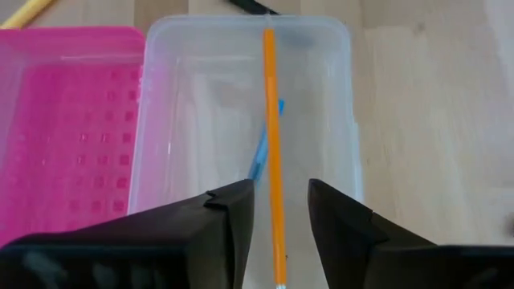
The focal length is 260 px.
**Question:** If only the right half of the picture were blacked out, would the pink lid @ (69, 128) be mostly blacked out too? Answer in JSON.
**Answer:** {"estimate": "no"}

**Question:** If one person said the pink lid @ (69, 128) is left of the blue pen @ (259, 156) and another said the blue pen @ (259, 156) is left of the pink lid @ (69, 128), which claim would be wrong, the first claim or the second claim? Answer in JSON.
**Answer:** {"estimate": "the second claim"}

